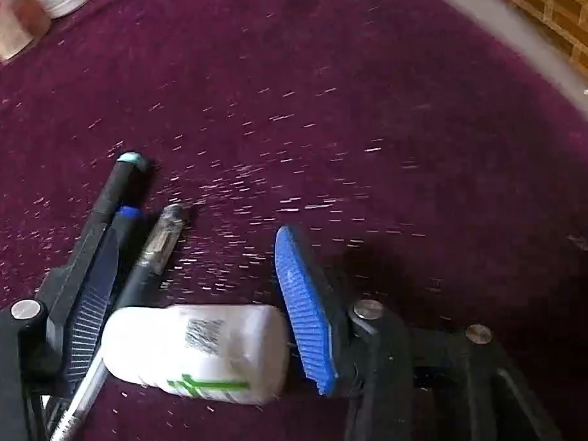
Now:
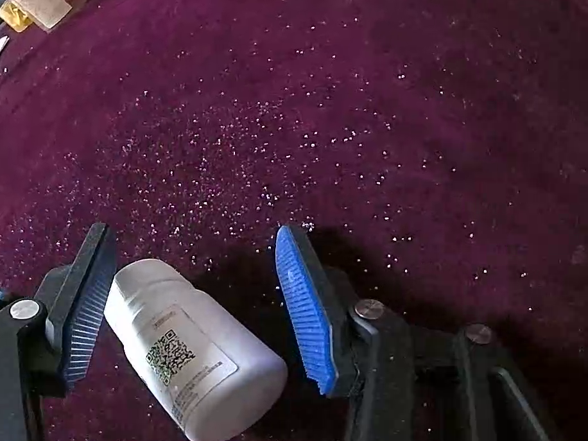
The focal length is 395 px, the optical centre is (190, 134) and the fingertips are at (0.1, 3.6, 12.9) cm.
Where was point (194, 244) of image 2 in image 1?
[183, 296]
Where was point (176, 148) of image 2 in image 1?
[155, 204]
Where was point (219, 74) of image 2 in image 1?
[195, 132]
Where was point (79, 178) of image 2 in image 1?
[54, 225]
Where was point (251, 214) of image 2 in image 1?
[236, 272]
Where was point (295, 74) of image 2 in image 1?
[271, 140]
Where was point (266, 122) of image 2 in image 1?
[246, 186]
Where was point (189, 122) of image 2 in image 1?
[167, 179]
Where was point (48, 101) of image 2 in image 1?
[10, 137]
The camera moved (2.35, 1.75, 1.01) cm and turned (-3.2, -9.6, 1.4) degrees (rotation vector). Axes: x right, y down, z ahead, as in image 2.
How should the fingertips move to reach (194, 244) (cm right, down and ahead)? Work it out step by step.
In image 1: (183, 296)
Lens distortion: small
Without the rotation = (183, 296) rotated by (3.2, 9.6, -1.4) degrees = (253, 272)
Parallax in x = 253 − 194 = 59 px
Pixels from centre = 253 − 190 = 63 px
Depth = (focal length × move right − pixels from centre × move ahead) ÷ parallax = (395 × 2.35 − 63 × 1.01) ÷ 59 = (928.25 − 63.63) ÷ 59 = 864.62 ÷ 59 = 14.7 cm
Right of the camera = (x − centre x) × depth ÷ focal length = (194 − 190) × 14.7 ÷ 395 = 0.1 cm
Down from the camera = (y − centre y) × depth ÷ focal length = (244 − 134) × 14.7 ÷ 395 = 4.1 cm
From the fingertips = (right, down, depth) − fingertips = (0.1, 4.1, 14.7) − (0.1, 3.6, 12.9) = (0.0, 0.5, 1.8) cm
Between the fingers? maybe
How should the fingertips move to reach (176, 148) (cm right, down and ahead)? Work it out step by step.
In image 1: (155, 204)
Lens distortion: small
Without the rotation = (155, 204) rotated by (3.2, 9.6, -1.4) degrees = (223, 181)
Parallax in x = 223 − 176 = 47 px
Pixels from centre = 223 − 190 = 33 px
Depth = (focal length × move right − pixels from centre × move ahead) ÷ parallax = (395 × 2.35 − 33 × 1.01) ÷ 47 = (928.25 − 33.33) ÷ 47 = 894.92 ÷ 47 = 19.0 cm
Right of the camera = (x − centre x) × depth ÷ focal length = (176 − 190) × 19.0 ÷ 395 = -0.7 cm
Down from the camera = (y − centre y) × depth ÷ focal length = (148 − 134) × 19.0 ÷ 395 = 0.7 cm
From the fingertips = (right, down, depth) − fingertips = (-0.7, 0.7, 19.0) − (0.1, 3.6, 12.9) = (-0.8, -2.9, 6.1) cm
Between the fingers? no
